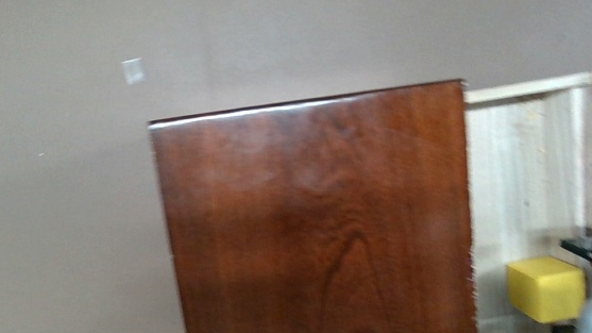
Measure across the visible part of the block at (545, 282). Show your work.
Physical span ≈ 6.7 cm
Endpoints: (543, 257), (550, 323)
Span in pixels = sqrt((550 - 543)^2 + (323 - 257)^2) = 66 px
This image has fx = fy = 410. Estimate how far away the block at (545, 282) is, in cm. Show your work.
Depth = focal length * physical span / span in pixels = 410 * 6.7 / 66 = 41.6 cm
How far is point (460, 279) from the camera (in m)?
0.351
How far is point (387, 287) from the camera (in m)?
0.353
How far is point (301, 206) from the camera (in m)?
0.341
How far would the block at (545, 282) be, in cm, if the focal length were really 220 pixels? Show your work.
Depth = focal length * physical span / span in pixels = 220 * 6.7 / 66 = 22.3 cm
